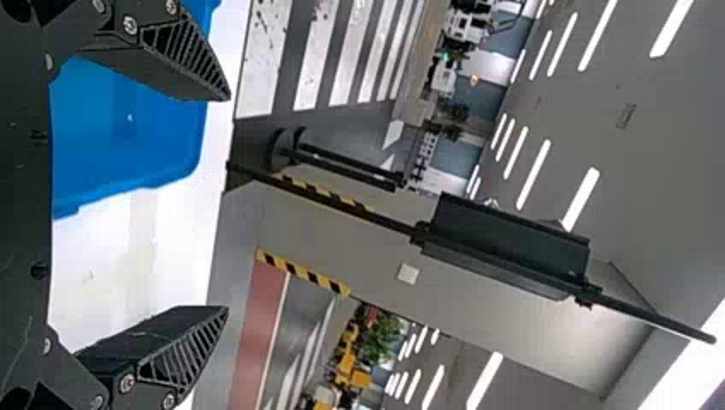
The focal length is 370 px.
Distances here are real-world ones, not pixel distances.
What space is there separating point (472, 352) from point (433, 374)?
223.3 cm

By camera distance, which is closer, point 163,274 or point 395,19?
point 163,274

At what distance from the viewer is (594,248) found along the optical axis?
11.236 feet

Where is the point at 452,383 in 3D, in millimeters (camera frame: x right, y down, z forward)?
(1530, 3093, 6311)

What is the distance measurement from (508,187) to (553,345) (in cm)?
547.9

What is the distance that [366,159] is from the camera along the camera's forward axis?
19.100ft

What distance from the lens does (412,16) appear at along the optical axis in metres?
5.347

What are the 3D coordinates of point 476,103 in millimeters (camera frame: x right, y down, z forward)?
(3628, -3222, 11834)

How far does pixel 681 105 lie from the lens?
289.9cm

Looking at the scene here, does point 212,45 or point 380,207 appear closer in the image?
point 212,45

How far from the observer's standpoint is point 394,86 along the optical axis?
5863mm

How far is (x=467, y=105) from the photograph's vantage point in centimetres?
1193.2

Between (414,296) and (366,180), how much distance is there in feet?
2.967

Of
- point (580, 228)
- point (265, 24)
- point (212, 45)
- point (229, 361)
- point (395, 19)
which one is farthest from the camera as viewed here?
point (395, 19)

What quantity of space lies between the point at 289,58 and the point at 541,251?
1.843 meters

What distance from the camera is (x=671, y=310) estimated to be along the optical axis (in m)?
2.246

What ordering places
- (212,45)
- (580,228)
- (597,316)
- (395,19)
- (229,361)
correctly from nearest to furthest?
(212,45)
(597,316)
(229,361)
(580,228)
(395,19)

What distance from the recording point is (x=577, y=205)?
13.288ft

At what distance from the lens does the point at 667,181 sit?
8.916 ft

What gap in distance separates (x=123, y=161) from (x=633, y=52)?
17.206ft

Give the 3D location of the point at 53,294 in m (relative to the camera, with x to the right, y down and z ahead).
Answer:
(-0.357, 0.106, 0.423)

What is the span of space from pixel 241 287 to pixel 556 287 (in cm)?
226.8
